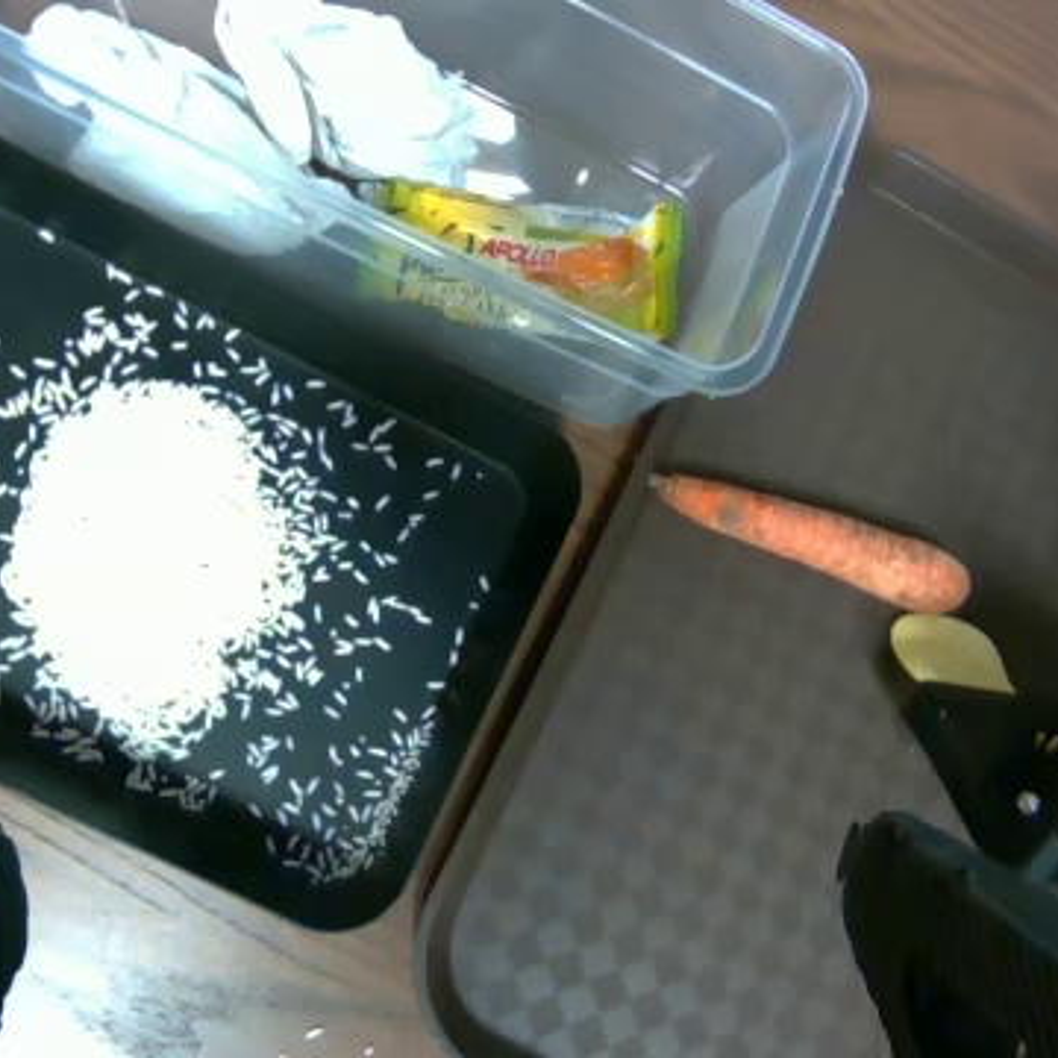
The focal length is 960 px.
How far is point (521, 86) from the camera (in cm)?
37.6
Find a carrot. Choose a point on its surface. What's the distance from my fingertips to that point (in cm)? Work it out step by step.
Where the fingertips would meet: pixel (417, 868), depth: about 9.5 cm
Carrot: pixel (886, 562), depth: about 38.1 cm
Ahead = object depth - fingertip depth = 38.1 - 9.5 = 28.6 cm
Right of the fingertips: about 18.5 cm
Down from the fingertips: about -2.1 cm
Straight-line distance = sqrt(ahead^2 + right^2 + down^2) = sqrt(28.6^2 + 18.5^2 + (-2.1)^2) = 34.1 cm
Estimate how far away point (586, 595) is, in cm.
37.0
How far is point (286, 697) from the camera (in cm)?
34.7
